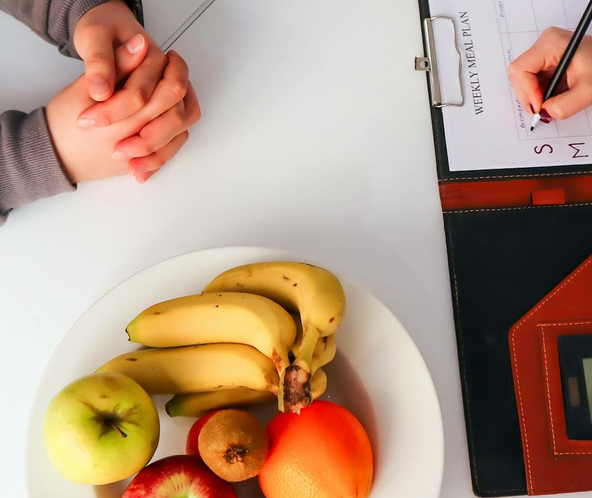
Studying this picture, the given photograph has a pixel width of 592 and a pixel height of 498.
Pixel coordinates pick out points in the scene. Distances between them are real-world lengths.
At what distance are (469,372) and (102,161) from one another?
1.24 ft

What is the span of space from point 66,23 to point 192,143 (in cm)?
17

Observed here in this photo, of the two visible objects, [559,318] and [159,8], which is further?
[159,8]

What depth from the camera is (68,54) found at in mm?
748

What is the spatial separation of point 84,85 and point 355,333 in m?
0.33

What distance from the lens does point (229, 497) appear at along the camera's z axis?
55cm

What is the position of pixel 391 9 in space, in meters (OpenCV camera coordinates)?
(0.10, -0.26, 0.77)

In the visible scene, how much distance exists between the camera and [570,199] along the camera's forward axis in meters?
0.69

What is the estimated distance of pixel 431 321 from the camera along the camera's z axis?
0.66m

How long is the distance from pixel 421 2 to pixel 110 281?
425 millimetres

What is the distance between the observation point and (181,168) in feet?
2.36

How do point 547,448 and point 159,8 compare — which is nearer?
point 547,448

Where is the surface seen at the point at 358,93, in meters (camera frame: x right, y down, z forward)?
(0.06, -0.16, 0.74)

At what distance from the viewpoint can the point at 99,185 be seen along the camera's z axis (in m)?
0.71

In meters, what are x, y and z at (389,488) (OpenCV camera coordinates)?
(0.07, 0.18, 0.56)

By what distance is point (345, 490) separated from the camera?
0.53 metres

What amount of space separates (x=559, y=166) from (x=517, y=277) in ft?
0.41

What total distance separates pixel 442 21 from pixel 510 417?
1.32 feet

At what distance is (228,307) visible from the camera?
56 centimetres

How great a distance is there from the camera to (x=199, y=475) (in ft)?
1.78

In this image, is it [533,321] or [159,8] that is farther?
[159,8]
